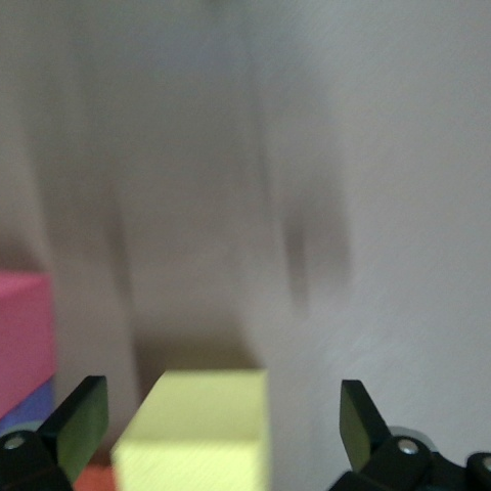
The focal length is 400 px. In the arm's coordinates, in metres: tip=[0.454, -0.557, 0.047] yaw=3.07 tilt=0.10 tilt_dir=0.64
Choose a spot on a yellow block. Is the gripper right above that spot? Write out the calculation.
Yellow block: at (197, 435)
Going straight down, the gripper lands at: (239, 346)
Offset right in the image ≈ -0.011 m
Offset up in the image ≈ -0.013 m
Image right, in the arm's axes = (cos(yaw), sin(yaw)) = (cos(3.07), sin(3.07)) = (-0.997, 0.072)
Image up, in the arm's axes = (-sin(yaw), cos(yaw)) = (-0.072, -0.997)
Move = offset right × image right + offset up × image up = -0.011 × (-0.997, 0.072) + (-0.013) × (-0.072, -0.997) = (0.012, 0.012) m
Goal = tip + move = (0.454, -0.557) + (0.012, 0.012) = (0.466, -0.545) m
Length of the move = √(0.012² + 0.012²) = 0.017 m
Lined up (within 0.02 m)? 0.017 < 0.02, so yes
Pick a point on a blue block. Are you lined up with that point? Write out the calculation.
Blue block: at (36, 408)
Going straight down, the gripper lands at: (239, 346)
Offset right in the image ≈ -0.111 m
Offset up in the image ≈ -0.030 m
Image right, in the arm's axes = (cos(yaw), sin(yaw)) = (cos(3.07), sin(3.07)) = (-0.997, 0.072)
Image up, in the arm's axes = (-sin(yaw), cos(yaw)) = (-0.072, -0.997)
Move = offset right × image right + offset up × image up = -0.111 × (-0.997, 0.072) + (-0.030) × (-0.072, -0.997) = (0.113, 0.022) m
Goal = tip + move = (0.454, -0.557) + (0.113, 0.022) = (0.567, -0.535) m
Length of the move = √(0.113² + 0.022²) = 0.115 m
Lined up (within 0.02 m)? 0.115 ≥ 0.02, so no
